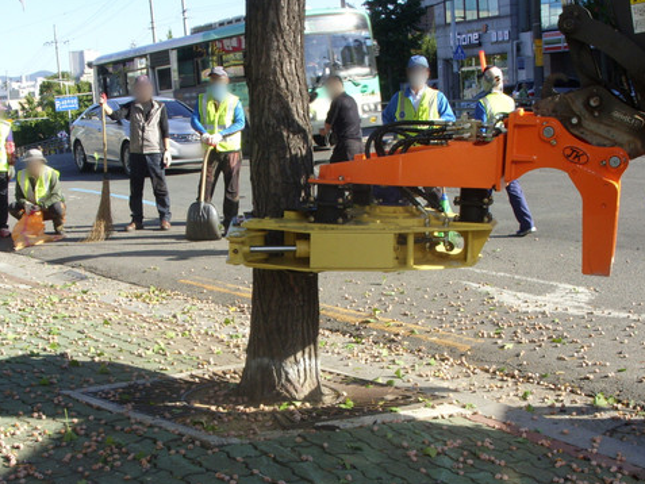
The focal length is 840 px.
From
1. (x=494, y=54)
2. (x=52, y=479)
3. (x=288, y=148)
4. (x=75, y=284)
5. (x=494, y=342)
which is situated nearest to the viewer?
(x=52, y=479)

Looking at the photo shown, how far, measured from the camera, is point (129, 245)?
11408mm

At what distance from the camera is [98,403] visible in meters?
5.03

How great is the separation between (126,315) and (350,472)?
410 centimetres

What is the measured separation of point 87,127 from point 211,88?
1236 cm

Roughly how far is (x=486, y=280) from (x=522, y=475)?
173 inches

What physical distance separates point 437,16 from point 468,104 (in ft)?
99.9

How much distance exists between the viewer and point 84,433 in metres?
4.58

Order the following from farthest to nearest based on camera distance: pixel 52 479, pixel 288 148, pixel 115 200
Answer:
pixel 115 200
pixel 288 148
pixel 52 479

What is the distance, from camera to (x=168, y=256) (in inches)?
414

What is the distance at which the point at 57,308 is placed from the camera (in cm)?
781

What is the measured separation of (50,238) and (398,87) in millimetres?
47583

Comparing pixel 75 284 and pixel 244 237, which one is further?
pixel 75 284

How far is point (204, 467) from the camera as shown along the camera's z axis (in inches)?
160

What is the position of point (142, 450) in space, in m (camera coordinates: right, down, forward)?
(-0.92, 1.07, 4.30)

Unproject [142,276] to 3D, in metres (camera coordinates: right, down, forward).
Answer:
(-2.04, 0.39, 9.55)

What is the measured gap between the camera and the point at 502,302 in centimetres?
754

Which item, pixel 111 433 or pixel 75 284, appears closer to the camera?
pixel 111 433

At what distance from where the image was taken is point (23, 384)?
5.47m

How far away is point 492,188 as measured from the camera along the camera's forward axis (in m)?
4.48

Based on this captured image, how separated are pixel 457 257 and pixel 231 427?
5.11 ft

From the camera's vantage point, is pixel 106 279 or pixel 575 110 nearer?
pixel 575 110

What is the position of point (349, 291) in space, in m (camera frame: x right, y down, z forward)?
(0.26, 0.48, 8.21)
